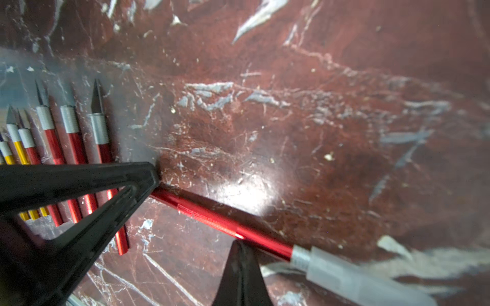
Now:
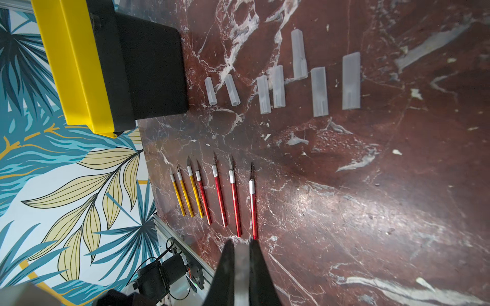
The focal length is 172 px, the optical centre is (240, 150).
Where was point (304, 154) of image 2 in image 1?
[175, 20]
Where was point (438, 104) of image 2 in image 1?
out of view
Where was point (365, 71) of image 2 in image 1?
out of view
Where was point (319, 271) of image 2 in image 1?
[218, 266]
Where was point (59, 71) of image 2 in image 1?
out of view
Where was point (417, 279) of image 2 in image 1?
[380, 240]
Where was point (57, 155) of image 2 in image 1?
out of view
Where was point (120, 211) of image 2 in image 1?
out of view
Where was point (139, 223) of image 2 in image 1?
out of view
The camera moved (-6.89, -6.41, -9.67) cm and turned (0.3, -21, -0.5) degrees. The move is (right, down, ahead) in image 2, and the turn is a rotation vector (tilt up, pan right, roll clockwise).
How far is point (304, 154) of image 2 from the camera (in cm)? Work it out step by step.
Same point in image 1: (175, 20)
Lens distortion: small, but non-square pixels can throw off triangulation
Depth by eye: about 18.9 cm
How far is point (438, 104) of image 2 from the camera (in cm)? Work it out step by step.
Same point in image 1: out of view, so can't triangulate
Depth by eye: about 11.3 cm
